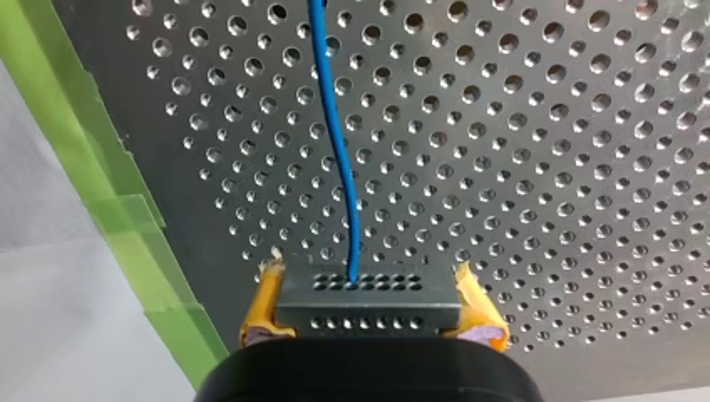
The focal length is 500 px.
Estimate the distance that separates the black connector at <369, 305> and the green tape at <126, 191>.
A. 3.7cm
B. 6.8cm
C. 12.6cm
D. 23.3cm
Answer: D
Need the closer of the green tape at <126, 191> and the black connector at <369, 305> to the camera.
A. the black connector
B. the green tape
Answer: A
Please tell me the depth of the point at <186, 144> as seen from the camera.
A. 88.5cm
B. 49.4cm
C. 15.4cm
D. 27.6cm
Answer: D
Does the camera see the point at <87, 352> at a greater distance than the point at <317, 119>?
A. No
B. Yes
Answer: B
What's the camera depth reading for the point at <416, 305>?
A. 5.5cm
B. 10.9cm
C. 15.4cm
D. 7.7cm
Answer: B
